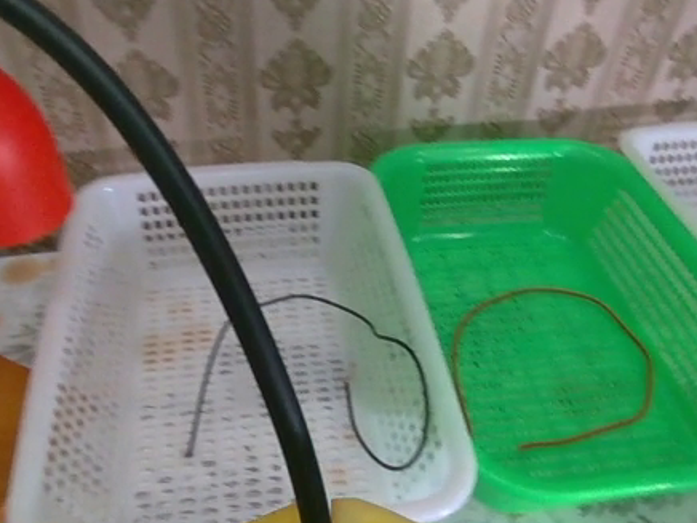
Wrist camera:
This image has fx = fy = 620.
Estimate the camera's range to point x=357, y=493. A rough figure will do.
45 centimetres
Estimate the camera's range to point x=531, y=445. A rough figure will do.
48 centimetres
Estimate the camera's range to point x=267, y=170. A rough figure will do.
57 centimetres
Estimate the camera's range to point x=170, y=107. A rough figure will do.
58 centimetres
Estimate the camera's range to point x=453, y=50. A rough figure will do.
61 centimetres
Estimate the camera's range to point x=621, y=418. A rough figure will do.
51 centimetres
